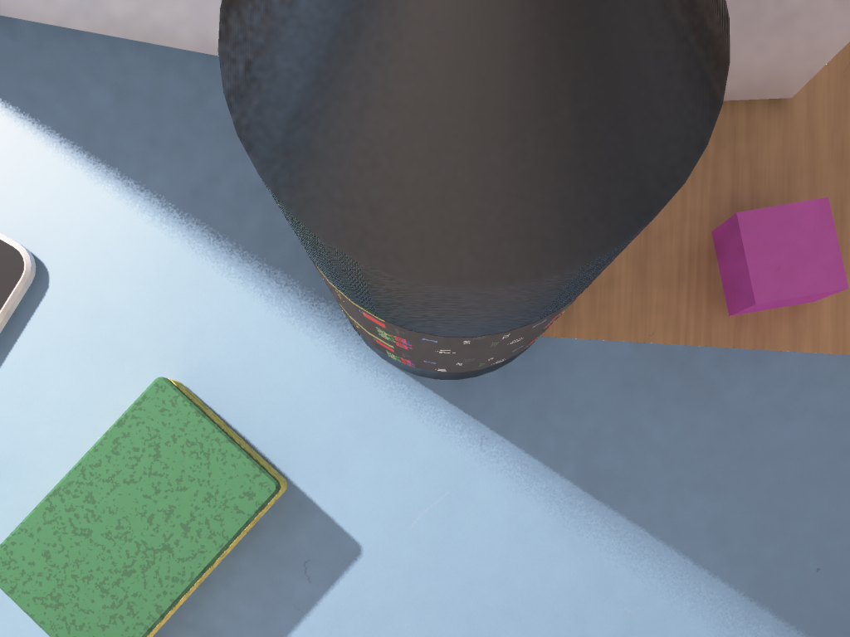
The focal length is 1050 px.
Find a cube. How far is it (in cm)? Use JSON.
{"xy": [779, 256], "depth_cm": 37.7}
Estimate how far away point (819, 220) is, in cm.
37.9
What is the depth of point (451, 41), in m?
0.133
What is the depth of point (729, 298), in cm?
40.4
